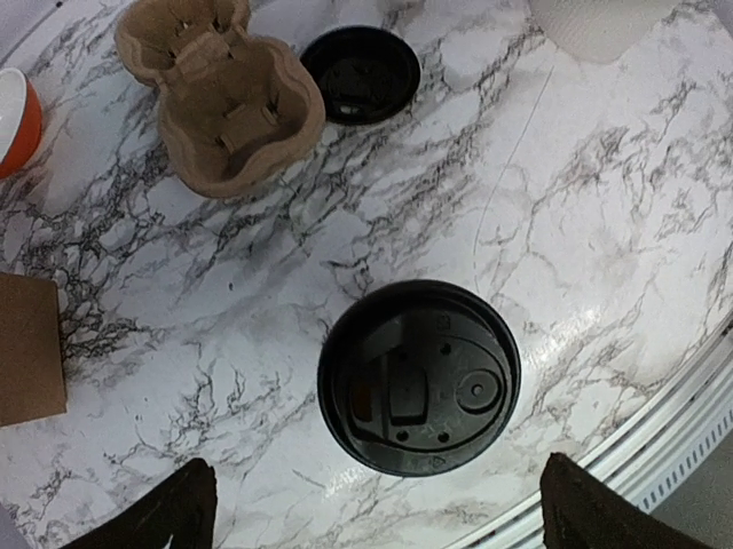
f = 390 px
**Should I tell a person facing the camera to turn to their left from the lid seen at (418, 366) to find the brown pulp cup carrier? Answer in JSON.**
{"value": "no"}

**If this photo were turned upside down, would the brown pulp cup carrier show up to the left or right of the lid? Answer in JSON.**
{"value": "right"}

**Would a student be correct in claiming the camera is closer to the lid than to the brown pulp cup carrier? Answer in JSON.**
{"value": "yes"}

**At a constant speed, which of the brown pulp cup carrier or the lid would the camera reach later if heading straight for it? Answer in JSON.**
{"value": "the brown pulp cup carrier"}

